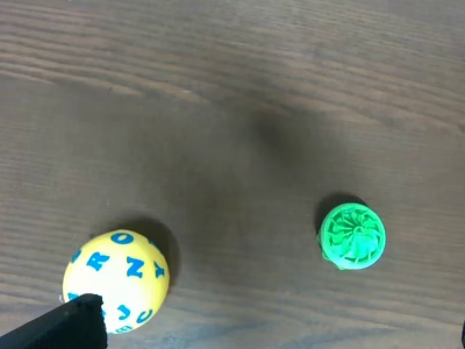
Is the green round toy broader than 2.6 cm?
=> Yes
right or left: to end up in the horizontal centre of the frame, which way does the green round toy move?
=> Left
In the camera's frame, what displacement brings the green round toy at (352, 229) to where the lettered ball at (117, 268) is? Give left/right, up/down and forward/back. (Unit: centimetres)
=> 15.6 cm to the left / 1.6 cm down / 6.3 cm back
